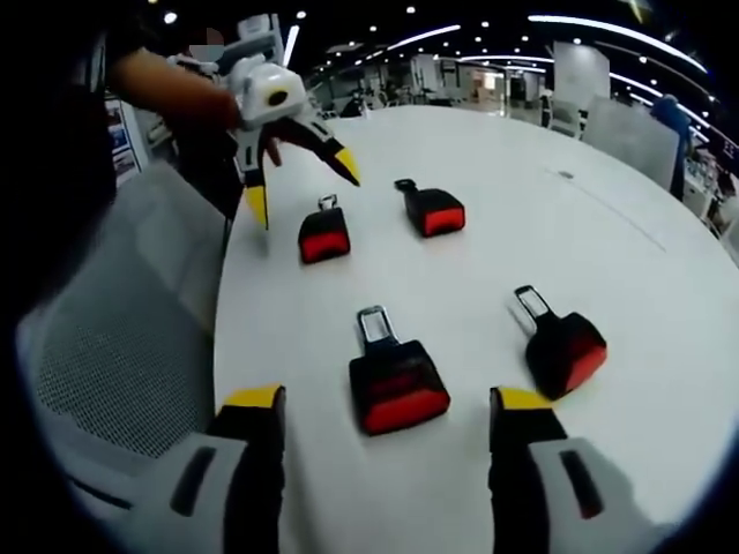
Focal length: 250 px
Input: Compared with the surface at (343, 91), is the surface at (567, 329) closer to the camera? (yes/no)
Output: Yes
Input: Tell me which of the surface at (510, 121) and the surface at (306, 276) sits nearer to the lens.
Output: The surface at (306, 276)
Input: What's the z-distance of the surface at (315, 368) from the camera? (in cm)
Output: About 16.0 centimeters
Input: Depth of the surface at (545, 209) from the viewer? (in cm)
Output: About 26.6 centimeters
Input: Depth of the surface at (268, 241) from the viewer? (in cm)
Output: About 29.1 centimeters
